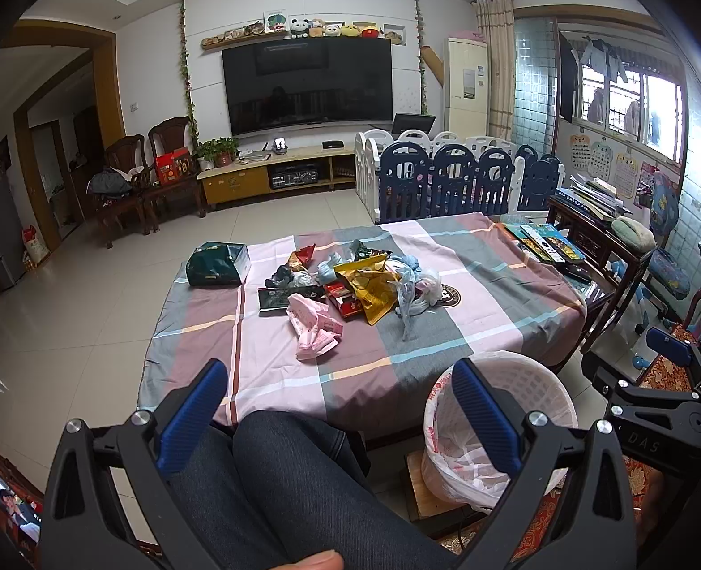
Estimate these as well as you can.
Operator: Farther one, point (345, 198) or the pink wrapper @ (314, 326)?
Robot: point (345, 198)
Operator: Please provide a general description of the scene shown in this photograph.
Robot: The photograph shows a living room with a cloth-covered table in the foreground, on which a pile of wrappers and bags has been gathered beside a lined waste bin. Behind it are a wall-mounted television, a low cabinet, wooden chairs and a blue and white play fence. A bright window and a side table stacked with papers and books appear on the right.
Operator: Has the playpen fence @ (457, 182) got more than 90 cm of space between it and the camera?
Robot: yes
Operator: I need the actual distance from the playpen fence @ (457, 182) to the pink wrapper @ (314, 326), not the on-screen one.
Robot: 175 cm
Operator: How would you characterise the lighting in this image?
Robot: The room is evenly lit, with bright daylight entering through the window on the right.
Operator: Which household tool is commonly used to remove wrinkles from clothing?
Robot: A clothes iron
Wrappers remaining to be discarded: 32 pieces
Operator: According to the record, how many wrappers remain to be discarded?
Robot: There are 32 pieces remaining to be discarded.
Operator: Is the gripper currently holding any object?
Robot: No, the gripper jaws are open and hold nothing.
